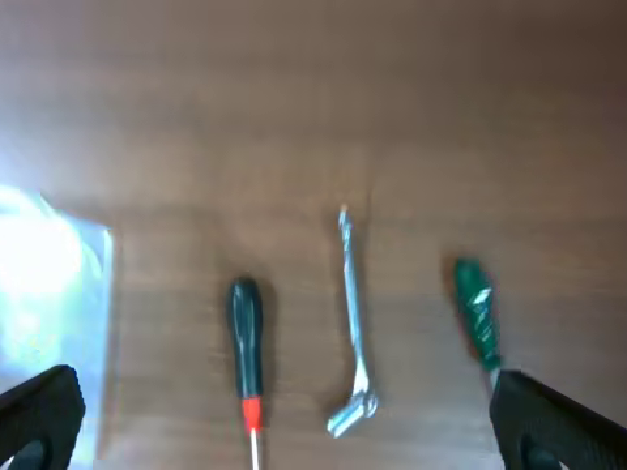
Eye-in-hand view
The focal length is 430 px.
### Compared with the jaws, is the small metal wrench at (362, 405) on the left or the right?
Right

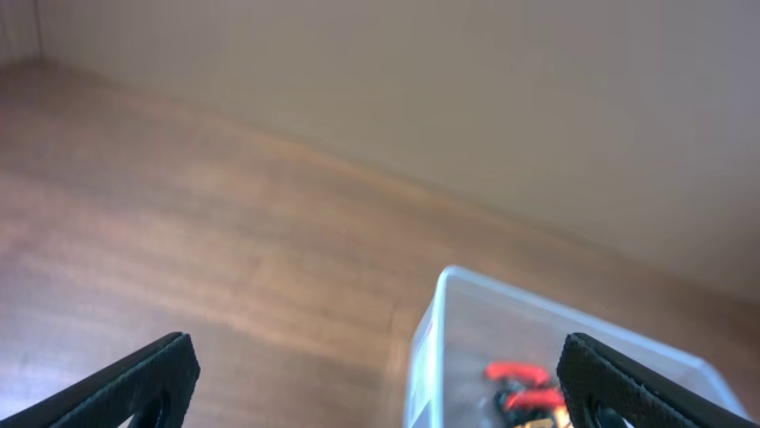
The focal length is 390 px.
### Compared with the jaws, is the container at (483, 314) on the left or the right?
Right

